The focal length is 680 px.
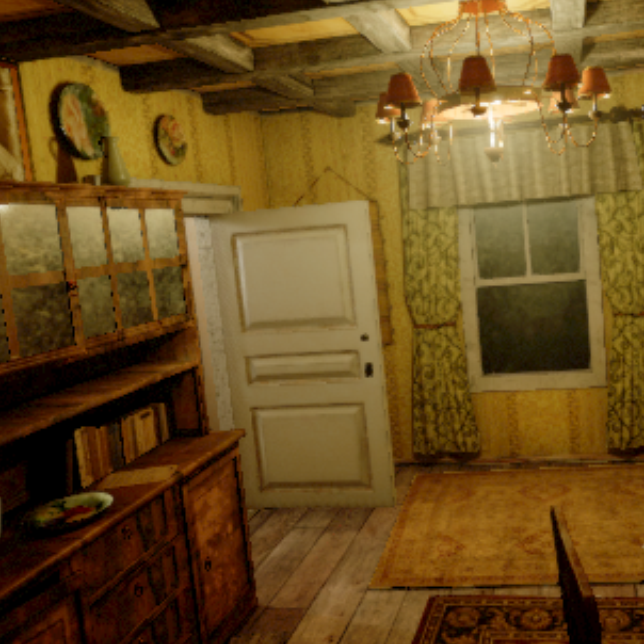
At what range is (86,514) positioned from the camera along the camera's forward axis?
279 cm

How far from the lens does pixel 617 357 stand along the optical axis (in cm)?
474

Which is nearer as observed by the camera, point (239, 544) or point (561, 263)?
point (239, 544)

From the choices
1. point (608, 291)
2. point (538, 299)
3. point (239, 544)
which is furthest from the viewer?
point (538, 299)

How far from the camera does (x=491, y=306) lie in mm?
5212

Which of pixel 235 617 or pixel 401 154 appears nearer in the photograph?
pixel 235 617

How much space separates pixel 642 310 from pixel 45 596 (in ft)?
13.2

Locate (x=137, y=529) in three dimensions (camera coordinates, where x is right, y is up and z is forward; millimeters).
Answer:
(-696, -820, 2948)

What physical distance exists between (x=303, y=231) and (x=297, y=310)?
0.54 meters

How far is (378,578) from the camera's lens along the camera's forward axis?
3.84m

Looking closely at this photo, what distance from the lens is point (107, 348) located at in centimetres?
303

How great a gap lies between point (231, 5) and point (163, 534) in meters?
2.19

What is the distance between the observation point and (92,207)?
118 inches

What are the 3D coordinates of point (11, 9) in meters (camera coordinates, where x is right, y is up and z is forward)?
(-1.20, 1.26, 2.97)

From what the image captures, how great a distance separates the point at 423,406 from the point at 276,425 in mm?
1153

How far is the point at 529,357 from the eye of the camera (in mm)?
5167

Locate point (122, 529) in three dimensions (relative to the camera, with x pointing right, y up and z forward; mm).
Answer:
(-730, -793, 2863)

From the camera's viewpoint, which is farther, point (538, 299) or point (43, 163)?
point (538, 299)

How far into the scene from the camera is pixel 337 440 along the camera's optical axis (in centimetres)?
479

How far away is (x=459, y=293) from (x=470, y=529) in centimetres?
176

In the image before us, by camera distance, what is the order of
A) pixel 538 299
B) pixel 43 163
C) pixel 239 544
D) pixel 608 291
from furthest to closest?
pixel 538 299 → pixel 608 291 → pixel 239 544 → pixel 43 163

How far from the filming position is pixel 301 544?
446 cm

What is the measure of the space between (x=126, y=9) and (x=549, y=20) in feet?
6.15
